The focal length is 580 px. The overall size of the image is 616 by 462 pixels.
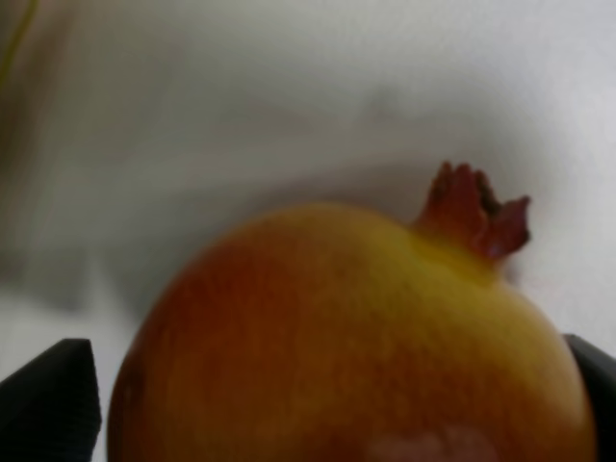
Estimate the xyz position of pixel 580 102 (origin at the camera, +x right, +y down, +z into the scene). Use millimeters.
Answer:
(54, -26, 118)

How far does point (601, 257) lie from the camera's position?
13.1 cm

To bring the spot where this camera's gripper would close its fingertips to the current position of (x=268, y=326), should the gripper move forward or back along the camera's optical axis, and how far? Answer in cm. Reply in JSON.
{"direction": "back", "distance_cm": 3.8}

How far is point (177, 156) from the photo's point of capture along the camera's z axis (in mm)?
126

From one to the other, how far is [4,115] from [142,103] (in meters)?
0.03

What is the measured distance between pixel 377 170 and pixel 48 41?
7.2cm

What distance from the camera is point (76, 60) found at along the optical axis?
11.9cm

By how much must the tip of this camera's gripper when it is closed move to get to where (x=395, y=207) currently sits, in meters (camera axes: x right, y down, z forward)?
(0.016, -0.035, 0.008)

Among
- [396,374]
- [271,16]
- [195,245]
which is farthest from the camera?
[195,245]

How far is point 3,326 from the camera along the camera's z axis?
14.6cm

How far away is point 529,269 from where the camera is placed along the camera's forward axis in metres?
0.13

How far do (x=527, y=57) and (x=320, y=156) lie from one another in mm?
45

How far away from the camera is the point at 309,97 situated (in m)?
0.12

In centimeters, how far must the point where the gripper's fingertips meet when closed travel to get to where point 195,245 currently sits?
4.2

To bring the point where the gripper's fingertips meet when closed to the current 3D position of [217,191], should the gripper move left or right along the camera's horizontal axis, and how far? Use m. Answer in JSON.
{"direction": "left", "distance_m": 0.023}

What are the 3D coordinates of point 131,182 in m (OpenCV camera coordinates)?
(-0.039, -0.011, 0.129)

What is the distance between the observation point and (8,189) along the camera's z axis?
0.13m

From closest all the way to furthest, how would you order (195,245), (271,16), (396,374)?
(396,374) < (271,16) < (195,245)

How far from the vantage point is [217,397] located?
0.262 feet

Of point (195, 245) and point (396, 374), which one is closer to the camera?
point (396, 374)

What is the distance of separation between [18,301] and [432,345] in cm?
10.8

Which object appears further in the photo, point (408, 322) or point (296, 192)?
point (296, 192)

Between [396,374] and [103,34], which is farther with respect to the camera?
[103,34]

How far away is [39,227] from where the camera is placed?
0.442 feet

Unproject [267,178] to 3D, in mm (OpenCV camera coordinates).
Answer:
(-9, -12, 127)
